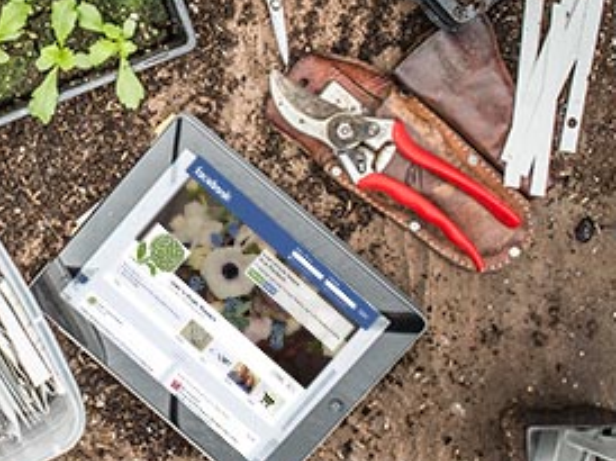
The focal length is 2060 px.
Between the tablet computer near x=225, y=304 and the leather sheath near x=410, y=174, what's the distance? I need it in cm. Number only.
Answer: 16
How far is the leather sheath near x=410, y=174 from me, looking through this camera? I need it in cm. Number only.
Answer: 148
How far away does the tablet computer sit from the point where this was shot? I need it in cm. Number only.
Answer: 150
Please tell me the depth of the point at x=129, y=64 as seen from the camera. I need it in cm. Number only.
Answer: 147
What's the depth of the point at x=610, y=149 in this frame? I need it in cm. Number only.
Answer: 150
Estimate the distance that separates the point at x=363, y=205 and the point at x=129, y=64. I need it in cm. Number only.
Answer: 20
